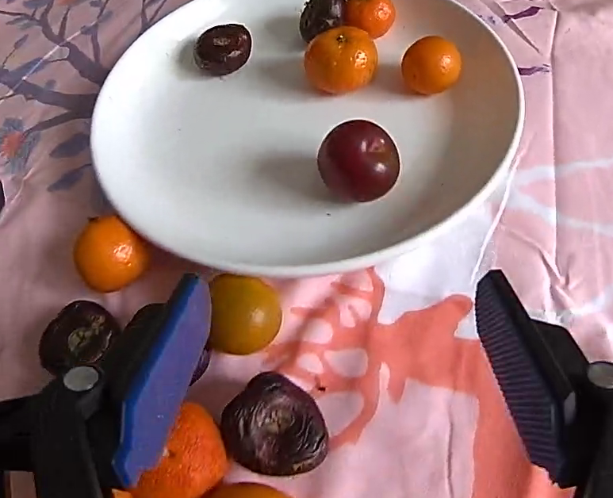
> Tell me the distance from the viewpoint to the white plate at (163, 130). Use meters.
0.293 m.
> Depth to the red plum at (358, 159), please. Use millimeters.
225 mm.
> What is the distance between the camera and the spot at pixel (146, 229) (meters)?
0.222 m.
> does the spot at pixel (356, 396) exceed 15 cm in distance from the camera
Yep.
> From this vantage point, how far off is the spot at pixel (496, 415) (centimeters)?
19.2 cm.
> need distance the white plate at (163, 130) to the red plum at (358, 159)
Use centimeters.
13.8 cm.
